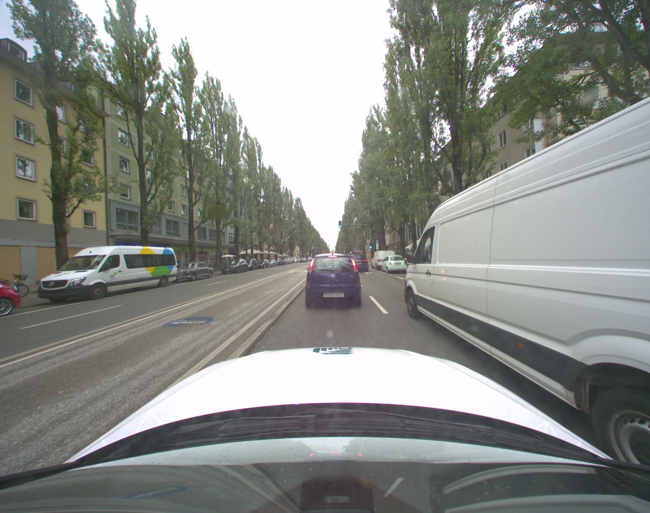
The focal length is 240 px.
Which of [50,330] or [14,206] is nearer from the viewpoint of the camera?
[50,330]

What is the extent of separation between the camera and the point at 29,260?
58.2 ft

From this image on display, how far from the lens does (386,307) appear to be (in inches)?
279

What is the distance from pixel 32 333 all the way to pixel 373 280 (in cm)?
1301

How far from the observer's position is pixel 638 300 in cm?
148

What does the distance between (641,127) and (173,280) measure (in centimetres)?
1963

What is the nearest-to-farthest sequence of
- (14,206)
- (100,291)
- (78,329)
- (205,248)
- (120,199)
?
(78,329)
(100,291)
(14,206)
(120,199)
(205,248)

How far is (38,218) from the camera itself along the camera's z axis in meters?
18.5

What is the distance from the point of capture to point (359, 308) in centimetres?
693

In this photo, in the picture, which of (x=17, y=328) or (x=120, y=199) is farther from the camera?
(x=120, y=199)

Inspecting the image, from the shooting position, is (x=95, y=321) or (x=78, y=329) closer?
(x=78, y=329)

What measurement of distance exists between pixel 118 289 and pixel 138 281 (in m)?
1.18

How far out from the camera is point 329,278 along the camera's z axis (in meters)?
6.94

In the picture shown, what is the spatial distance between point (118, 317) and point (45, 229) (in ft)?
67.0

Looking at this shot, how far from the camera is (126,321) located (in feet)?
19.7

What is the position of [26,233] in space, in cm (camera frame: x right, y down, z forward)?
(-2213, -159, 1777)

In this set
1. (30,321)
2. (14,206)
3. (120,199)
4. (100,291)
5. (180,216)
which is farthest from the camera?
(180,216)

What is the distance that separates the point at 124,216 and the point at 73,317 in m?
27.0

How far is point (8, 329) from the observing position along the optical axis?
20.2 feet

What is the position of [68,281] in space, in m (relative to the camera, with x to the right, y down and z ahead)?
(-10.99, 1.08, 10.24)

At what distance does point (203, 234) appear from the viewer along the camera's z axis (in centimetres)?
4192

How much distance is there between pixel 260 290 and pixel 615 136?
415 inches

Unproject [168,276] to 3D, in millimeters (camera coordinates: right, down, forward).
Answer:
(-10601, 1405, 16008)
